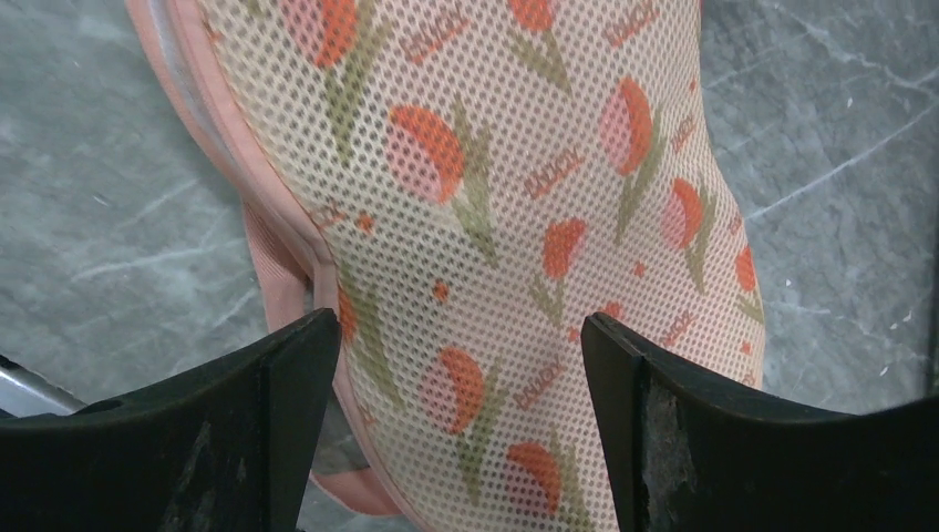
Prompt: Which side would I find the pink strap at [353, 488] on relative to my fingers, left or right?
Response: left

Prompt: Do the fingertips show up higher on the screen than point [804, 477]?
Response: yes

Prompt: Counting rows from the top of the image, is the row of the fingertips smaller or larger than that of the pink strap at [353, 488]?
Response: smaller

